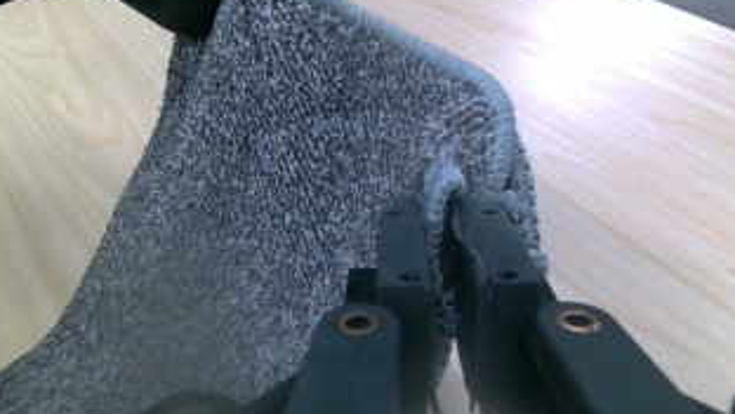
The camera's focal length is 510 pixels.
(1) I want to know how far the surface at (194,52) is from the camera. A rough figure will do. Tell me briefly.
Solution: Roughly 14 centimetres.
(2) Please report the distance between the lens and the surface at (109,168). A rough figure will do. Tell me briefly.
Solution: The depth is 29 centimetres.
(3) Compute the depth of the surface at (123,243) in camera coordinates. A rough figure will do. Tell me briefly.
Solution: The camera is 17 centimetres from the surface at (123,243).
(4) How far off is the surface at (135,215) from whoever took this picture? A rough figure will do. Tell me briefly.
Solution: It's roughly 16 centimetres from the lens.
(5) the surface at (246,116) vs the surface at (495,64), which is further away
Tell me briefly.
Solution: The surface at (495,64) is deeper.
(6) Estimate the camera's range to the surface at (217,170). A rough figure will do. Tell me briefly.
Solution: It's 15 centimetres away.
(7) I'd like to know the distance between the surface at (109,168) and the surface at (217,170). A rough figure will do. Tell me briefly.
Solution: About 18 centimetres, straight-line.
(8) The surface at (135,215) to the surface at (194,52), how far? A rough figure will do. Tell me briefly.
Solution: ~5 centimetres
